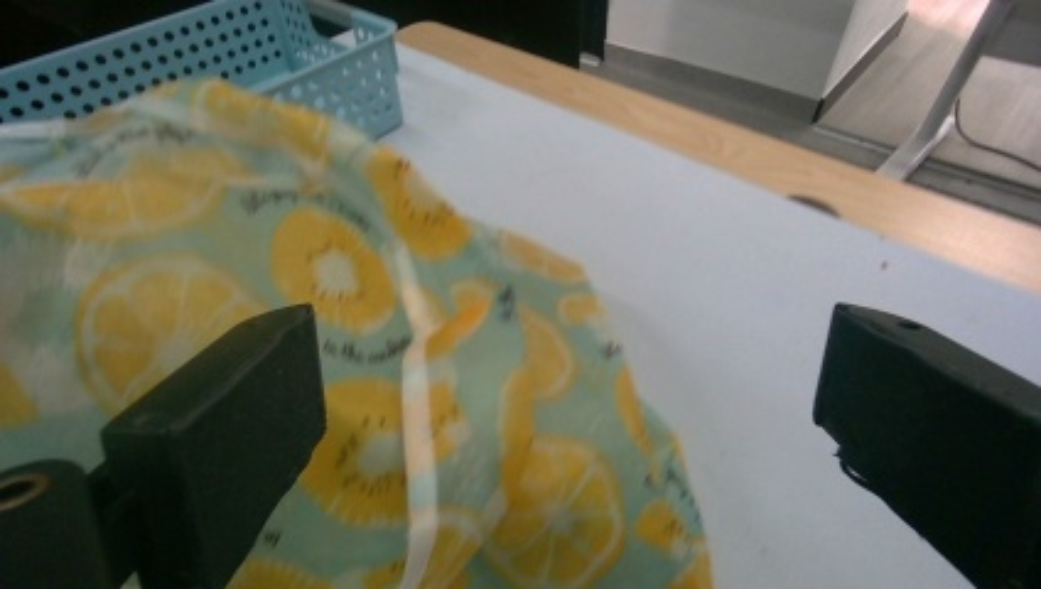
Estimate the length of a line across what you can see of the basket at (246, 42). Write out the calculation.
True size ~ 28.6 cm
Opposite edges: (40, 58), (396, 70)
Size in the image = sqrt((396 - 40)**2 + (70 - 58)**2) = 356 px
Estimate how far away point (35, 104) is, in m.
0.438
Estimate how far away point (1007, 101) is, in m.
1.612
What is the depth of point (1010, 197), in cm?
132.6
